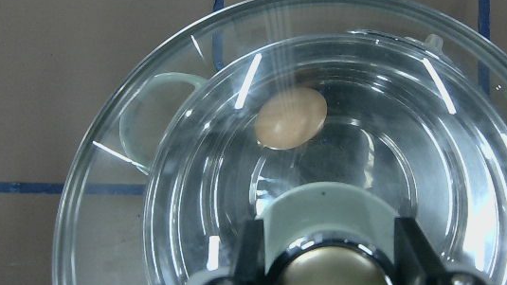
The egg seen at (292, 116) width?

4.7 cm

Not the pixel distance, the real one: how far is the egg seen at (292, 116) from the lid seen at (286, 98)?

1.8 cm

